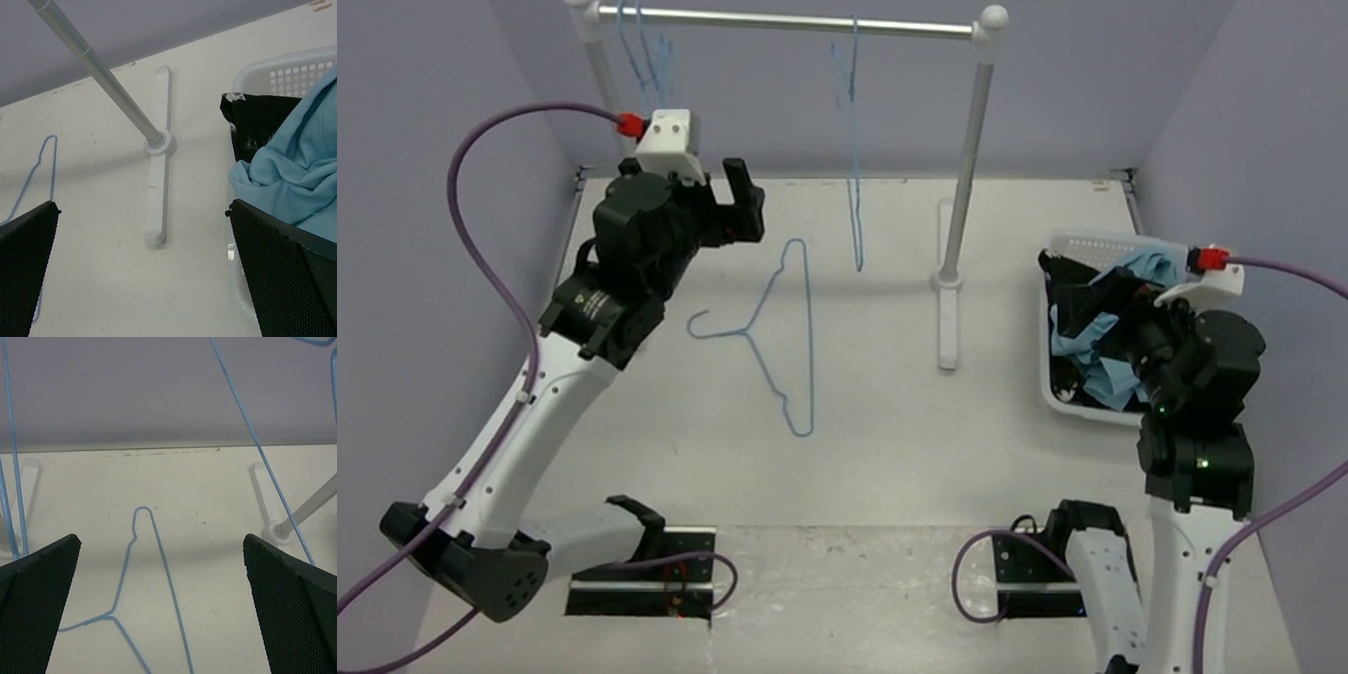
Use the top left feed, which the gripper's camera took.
Right now, the trousers at (320, 173) is 21.5 cm from the gripper tips.
